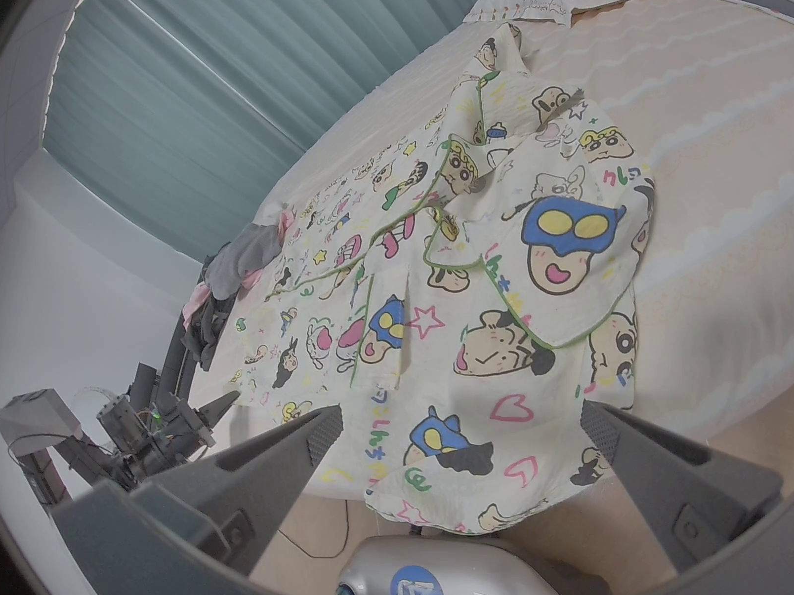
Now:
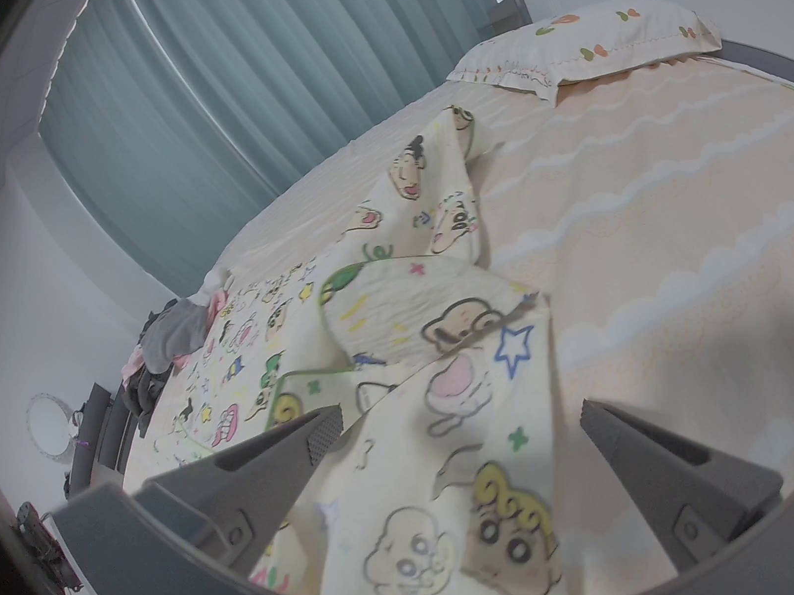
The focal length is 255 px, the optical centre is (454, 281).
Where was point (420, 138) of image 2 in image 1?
[492, 39]
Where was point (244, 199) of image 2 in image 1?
[272, 159]
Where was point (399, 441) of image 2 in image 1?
[528, 155]
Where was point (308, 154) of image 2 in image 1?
[327, 109]
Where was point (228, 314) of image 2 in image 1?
[310, 211]
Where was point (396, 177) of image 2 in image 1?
[481, 59]
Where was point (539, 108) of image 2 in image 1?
[559, 29]
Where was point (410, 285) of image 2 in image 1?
[524, 80]
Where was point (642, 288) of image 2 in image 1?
[634, 85]
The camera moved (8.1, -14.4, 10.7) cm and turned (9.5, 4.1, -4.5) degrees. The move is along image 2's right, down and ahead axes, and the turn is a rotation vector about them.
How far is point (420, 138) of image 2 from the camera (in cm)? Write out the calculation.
Same point in image 1: (492, 39)
Lens distortion: too large to triangulate
Depth ≈ 19.5 cm
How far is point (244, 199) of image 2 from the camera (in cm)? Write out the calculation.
Same point in image 1: (272, 159)
Lens distortion: too large to triangulate
Depth ≈ 132.2 cm
